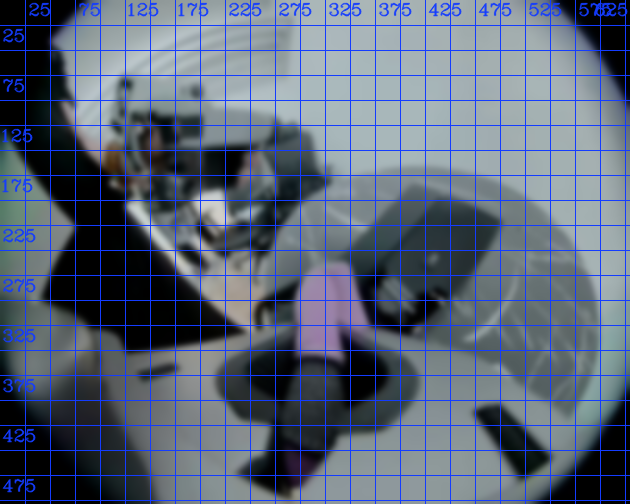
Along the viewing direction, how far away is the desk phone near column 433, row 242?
roughly 12.3 centimeters
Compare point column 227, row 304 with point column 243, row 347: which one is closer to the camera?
point column 243, row 347
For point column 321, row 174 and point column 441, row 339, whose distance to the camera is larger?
point column 321, row 174
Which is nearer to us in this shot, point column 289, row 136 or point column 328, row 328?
point column 328, row 328
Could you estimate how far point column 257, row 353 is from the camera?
roughly 6.1 centimeters
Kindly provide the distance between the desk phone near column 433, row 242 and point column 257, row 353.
roughly 16.5 centimeters
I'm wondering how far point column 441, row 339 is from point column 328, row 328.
roughly 13.9 centimeters
